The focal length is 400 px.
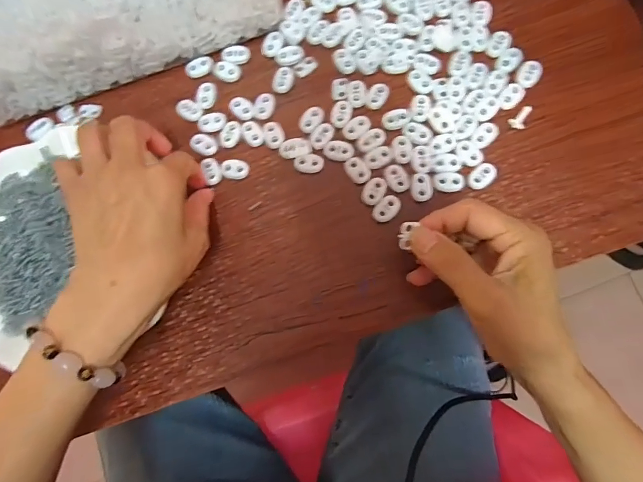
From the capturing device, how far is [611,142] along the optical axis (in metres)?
0.318

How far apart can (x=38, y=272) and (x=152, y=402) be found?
0.135 meters

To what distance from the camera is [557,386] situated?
24.2 centimetres

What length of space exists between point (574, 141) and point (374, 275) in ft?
0.625

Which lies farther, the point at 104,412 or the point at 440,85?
the point at 440,85

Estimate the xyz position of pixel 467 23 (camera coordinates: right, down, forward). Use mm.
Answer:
(121, -180, 335)

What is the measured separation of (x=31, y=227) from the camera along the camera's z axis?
0.313 meters

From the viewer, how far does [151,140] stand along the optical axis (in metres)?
0.298

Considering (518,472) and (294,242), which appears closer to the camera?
(294,242)

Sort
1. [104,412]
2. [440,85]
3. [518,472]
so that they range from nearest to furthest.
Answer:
[104,412] → [440,85] → [518,472]

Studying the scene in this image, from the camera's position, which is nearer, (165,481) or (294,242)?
(294,242)

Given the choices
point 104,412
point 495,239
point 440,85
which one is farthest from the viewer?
point 440,85

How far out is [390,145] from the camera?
32.2 cm

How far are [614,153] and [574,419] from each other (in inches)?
8.06

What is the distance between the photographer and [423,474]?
0.375 meters

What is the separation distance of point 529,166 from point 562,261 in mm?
78

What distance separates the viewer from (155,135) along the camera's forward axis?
0.301 m

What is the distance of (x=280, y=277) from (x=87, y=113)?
8.71 inches

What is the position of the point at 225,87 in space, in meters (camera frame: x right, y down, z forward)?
(-0.082, -0.131, 0.343)

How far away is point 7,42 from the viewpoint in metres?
0.300

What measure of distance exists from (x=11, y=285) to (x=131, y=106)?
0.178 metres

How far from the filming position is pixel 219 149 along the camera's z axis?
33.4 cm

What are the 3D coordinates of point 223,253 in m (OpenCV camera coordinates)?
(-0.079, 0.010, 0.324)
